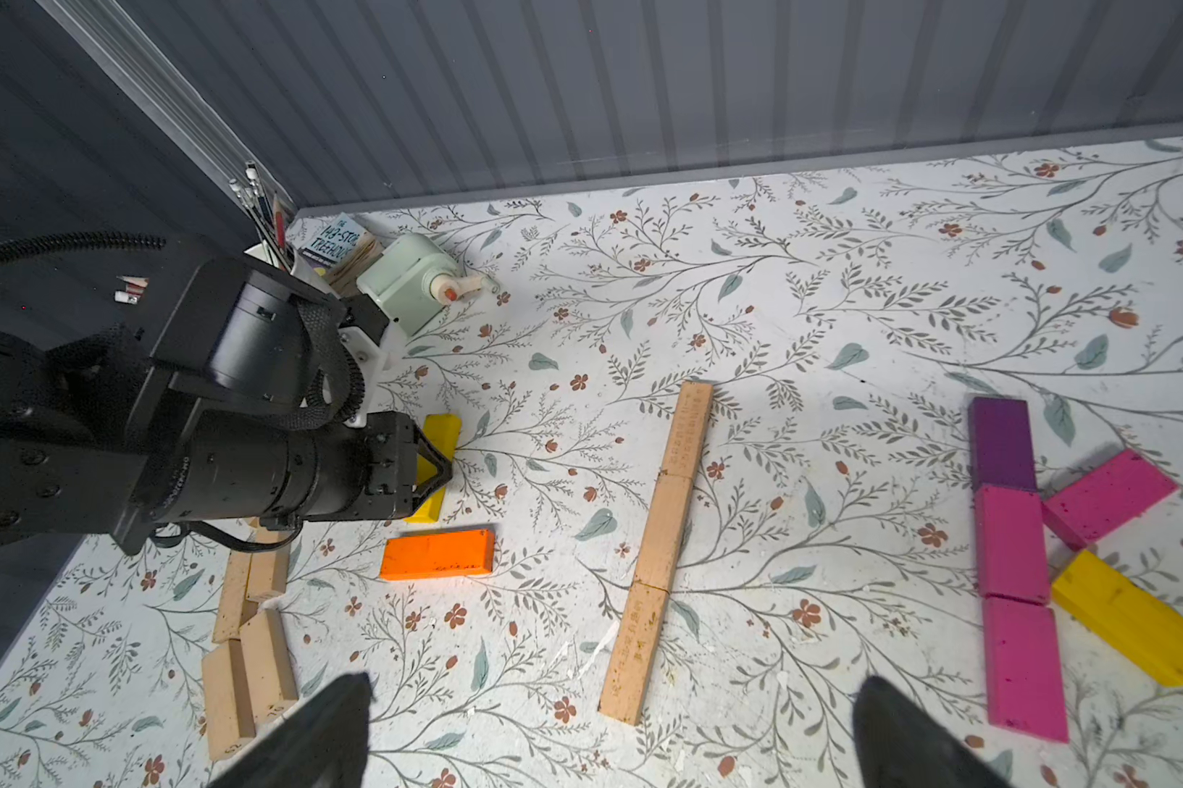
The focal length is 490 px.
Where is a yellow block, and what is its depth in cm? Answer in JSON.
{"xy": [1131, 620], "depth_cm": 25.1}
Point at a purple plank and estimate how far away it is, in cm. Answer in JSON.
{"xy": [1000, 432], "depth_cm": 31.0}
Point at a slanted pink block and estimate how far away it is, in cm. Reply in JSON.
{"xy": [1107, 499], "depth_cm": 27.8}
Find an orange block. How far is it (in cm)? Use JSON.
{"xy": [455, 553], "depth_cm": 37.2}
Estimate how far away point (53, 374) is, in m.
0.20
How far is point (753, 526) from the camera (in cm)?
33.7
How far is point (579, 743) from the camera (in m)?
0.30
